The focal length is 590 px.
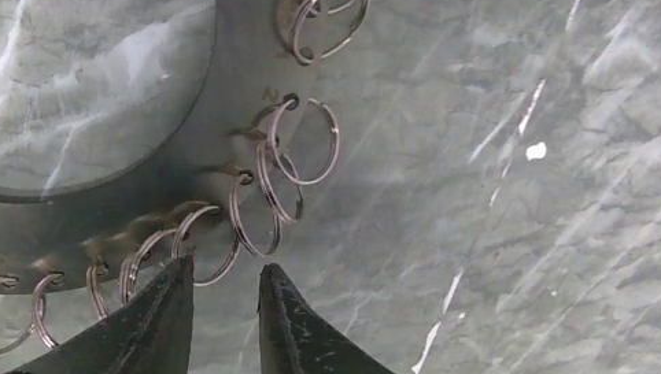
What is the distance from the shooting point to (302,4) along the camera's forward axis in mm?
143

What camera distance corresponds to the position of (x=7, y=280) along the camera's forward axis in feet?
0.470

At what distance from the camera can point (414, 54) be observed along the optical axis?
160mm

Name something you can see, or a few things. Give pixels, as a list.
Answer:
- keyring (206, 247)

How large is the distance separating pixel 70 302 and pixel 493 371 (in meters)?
0.157

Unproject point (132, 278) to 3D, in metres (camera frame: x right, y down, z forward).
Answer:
(-0.054, 0.025, 0.156)

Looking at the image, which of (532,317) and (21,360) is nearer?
(21,360)

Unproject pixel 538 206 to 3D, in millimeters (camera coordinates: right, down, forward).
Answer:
(66, 6, 200)

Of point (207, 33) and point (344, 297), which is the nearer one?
point (207, 33)

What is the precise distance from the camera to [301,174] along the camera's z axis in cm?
16.3

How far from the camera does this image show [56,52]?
0.415 ft

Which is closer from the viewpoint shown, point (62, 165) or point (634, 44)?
point (62, 165)

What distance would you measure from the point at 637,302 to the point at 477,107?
0.393 ft

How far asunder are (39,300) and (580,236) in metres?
0.175

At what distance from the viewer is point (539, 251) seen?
210 millimetres

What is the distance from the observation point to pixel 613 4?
6.95 inches

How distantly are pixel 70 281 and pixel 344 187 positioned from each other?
0.080 m

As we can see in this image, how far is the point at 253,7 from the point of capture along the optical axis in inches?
5.47
